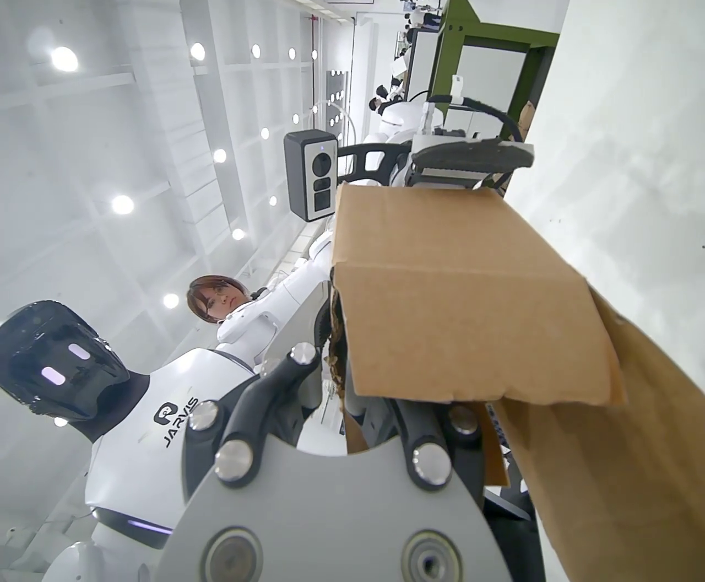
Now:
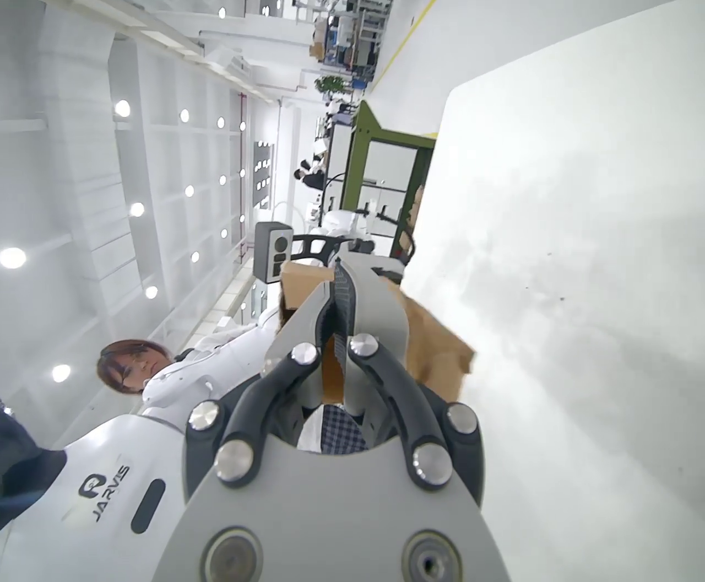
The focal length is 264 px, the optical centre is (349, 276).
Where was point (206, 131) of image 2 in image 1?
[278, 66]
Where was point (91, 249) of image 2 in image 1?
[186, 195]
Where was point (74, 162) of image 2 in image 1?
[162, 111]
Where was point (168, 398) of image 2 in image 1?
[234, 334]
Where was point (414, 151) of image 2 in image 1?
[523, 54]
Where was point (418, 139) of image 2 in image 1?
[531, 34]
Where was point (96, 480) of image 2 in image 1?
[169, 409]
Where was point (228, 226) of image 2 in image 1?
hidden
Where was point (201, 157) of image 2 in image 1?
[275, 96]
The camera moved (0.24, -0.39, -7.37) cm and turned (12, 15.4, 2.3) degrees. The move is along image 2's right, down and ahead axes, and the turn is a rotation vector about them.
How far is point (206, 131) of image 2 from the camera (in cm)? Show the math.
In image 1: (278, 66)
Lens distortion: too large to triangulate
Depth ≈ 498.7 cm
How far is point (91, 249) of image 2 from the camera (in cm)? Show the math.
In image 1: (186, 195)
Lens distortion: too large to triangulate
Depth ≈ 330.7 cm
